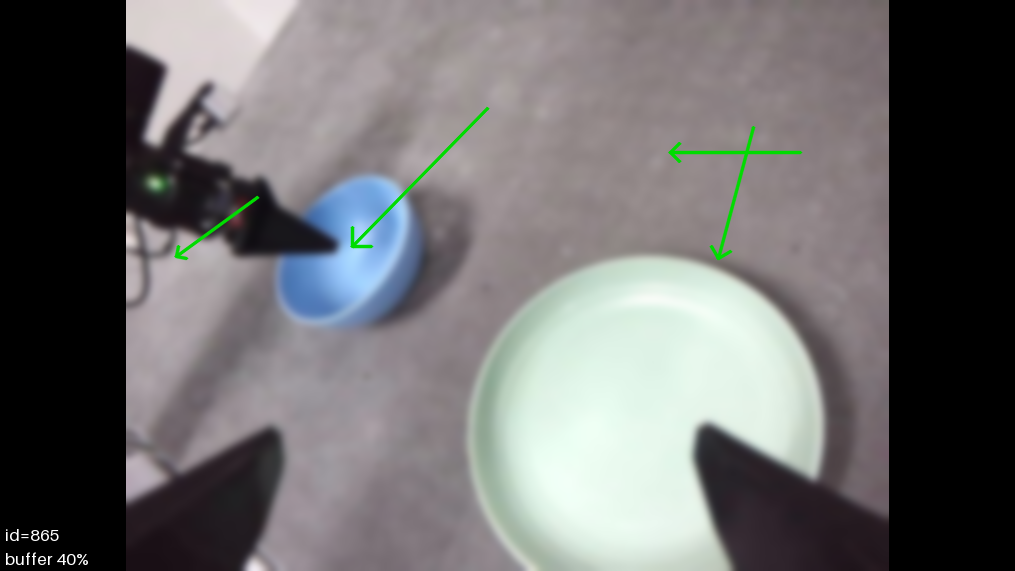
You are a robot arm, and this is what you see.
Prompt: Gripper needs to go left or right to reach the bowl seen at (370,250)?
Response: left

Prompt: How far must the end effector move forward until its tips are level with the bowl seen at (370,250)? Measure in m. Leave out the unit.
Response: 0.40

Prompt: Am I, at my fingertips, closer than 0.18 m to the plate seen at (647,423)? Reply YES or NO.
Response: NO.

